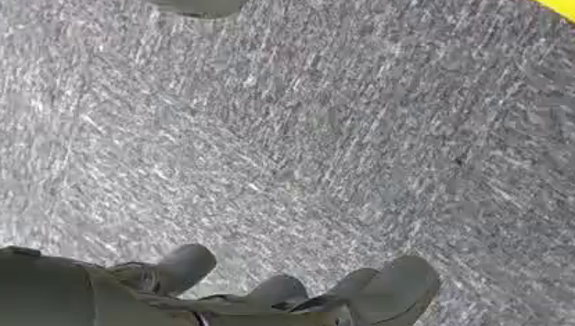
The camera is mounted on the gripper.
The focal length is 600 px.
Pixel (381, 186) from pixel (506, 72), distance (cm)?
About 19.8 cm, straight-line.
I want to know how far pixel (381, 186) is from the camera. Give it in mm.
Maybe 739 mm.
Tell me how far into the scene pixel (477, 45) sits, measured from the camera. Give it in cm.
Roughly 63.8 cm from the viewpoint.
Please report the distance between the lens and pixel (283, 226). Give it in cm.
Close to 82.6 cm.
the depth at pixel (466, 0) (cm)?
About 62.9 cm.
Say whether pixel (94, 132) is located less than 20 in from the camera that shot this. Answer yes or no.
No
